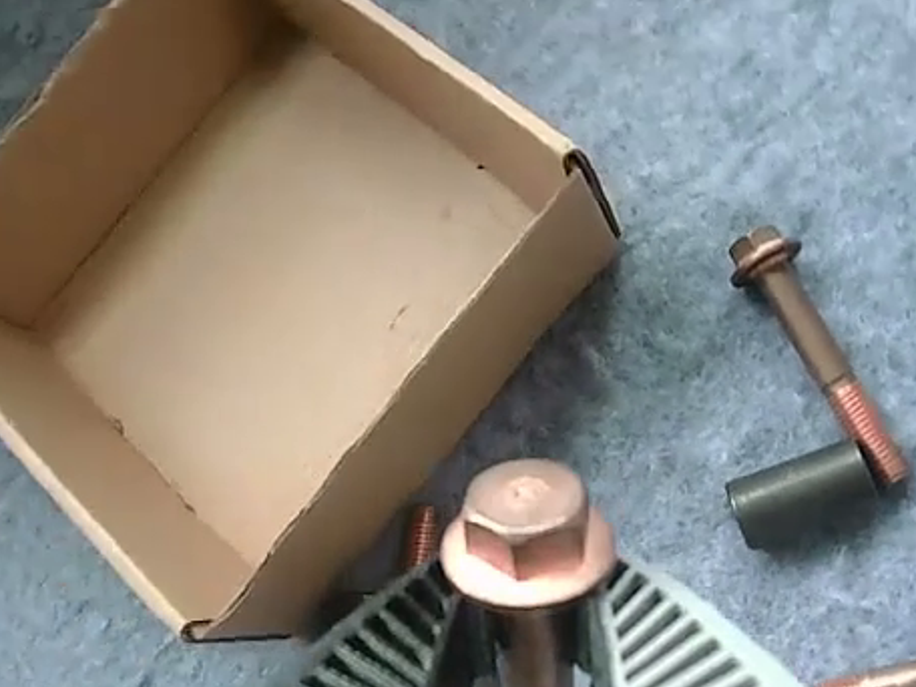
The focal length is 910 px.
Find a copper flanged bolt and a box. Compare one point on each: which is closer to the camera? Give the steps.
Copper flanged bolt: pixel (527, 547), depth ≈ 11.4 cm
Box: pixel (246, 270), depth ≈ 29.4 cm
Depths: 11.4 < 29.4
Answer: copper flanged bolt
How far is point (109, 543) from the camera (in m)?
0.224
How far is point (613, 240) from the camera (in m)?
0.254
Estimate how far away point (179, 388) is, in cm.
29.1
